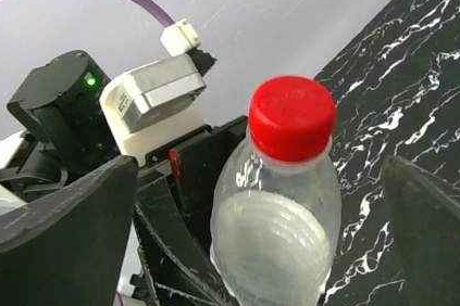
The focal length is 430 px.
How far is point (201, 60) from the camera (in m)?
0.248
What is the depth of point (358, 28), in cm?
82.6
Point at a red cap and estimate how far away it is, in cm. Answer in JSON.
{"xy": [293, 115], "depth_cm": 14.9}
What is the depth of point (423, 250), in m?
0.111
